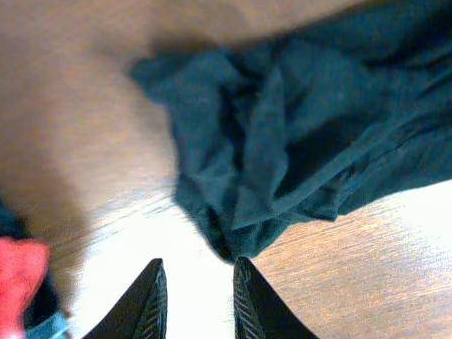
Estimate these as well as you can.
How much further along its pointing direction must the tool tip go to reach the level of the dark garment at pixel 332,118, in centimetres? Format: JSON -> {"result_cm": 14.7}
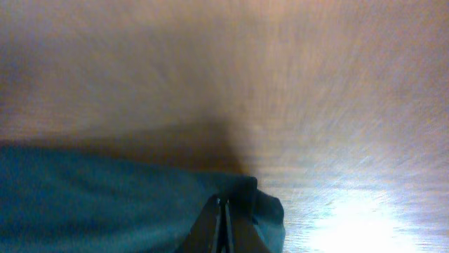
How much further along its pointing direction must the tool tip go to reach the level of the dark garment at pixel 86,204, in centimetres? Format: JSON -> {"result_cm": 5.0}
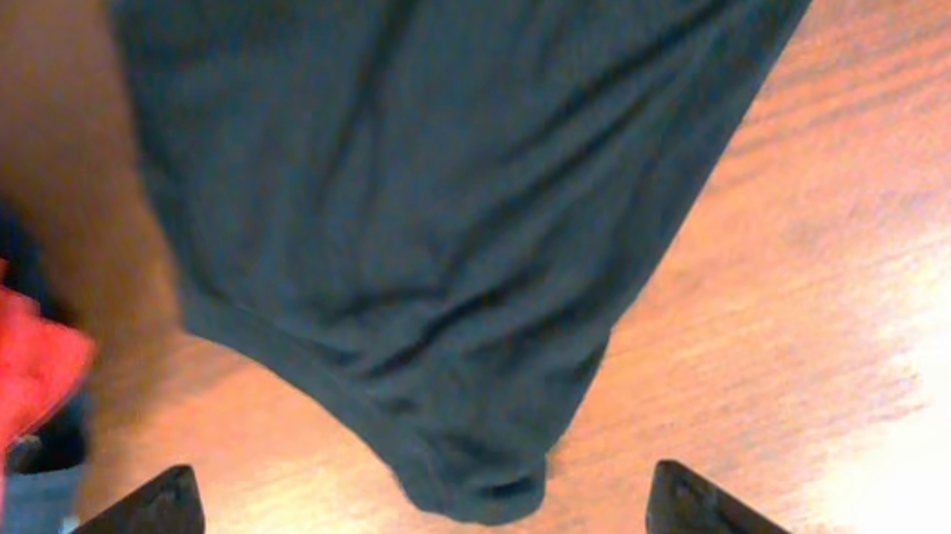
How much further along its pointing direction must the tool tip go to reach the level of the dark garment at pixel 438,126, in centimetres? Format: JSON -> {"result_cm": 22.6}
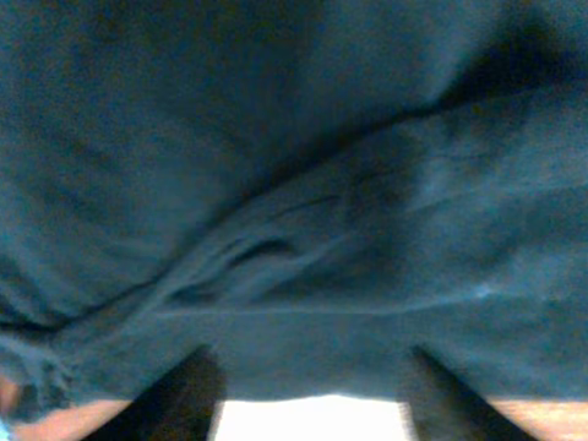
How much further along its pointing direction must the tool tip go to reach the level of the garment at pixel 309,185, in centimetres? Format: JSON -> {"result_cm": 7.7}
